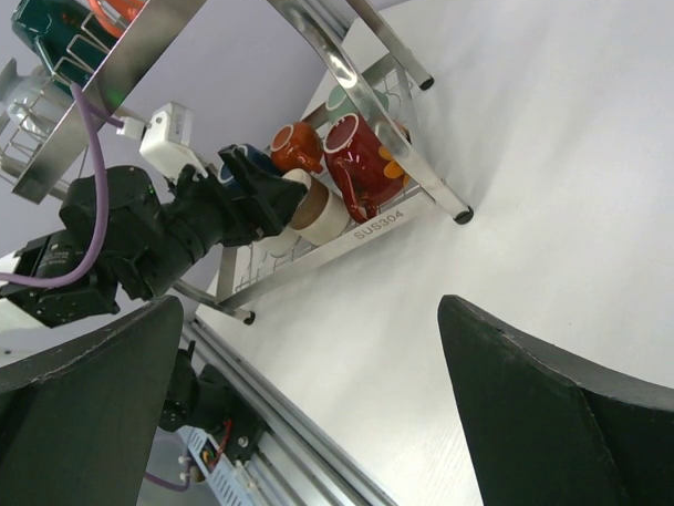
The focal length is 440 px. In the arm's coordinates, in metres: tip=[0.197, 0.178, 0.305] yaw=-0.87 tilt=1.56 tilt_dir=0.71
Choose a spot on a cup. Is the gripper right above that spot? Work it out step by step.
Cup: at (365, 171)
Where the gripper would land: (581, 456)
Gap right in the picture ~ -0.093 m
Gap up in the picture ~ 0.297 m
Picture right, in the arm's axes = (cos(yaw), sin(yaw)) = (cos(-0.87), sin(-0.87)) = (0.645, -0.764)
Picture up, in the arm's axes = (-sin(yaw), cos(yaw)) = (0.764, 0.645)
Move = gap right * picture right + gap up * picture up = -0.093 * (0.645, -0.764) + 0.297 * (0.764, 0.645) = (0.167, 0.263) m
Target = tip + move = (0.197, 0.178) + (0.167, 0.263) = (0.364, 0.441) m
Distance to move = sqrt(0.167**2 + 0.263**2) = 0.312 m
Lined up (within 0.02 m)? 0.312 >= 0.02, so no
